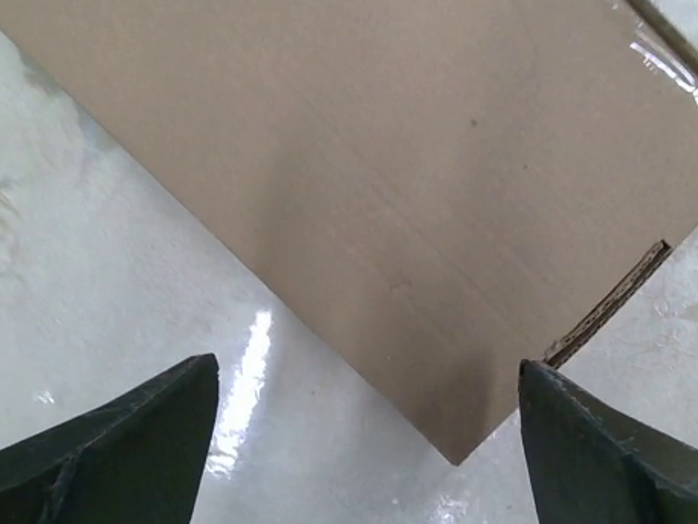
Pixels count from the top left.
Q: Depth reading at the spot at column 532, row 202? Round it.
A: Looks like 17 centimetres.
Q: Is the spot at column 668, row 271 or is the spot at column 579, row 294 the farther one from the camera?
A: The spot at column 668, row 271 is further away.
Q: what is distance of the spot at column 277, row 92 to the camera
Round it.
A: 17 centimetres, roughly.
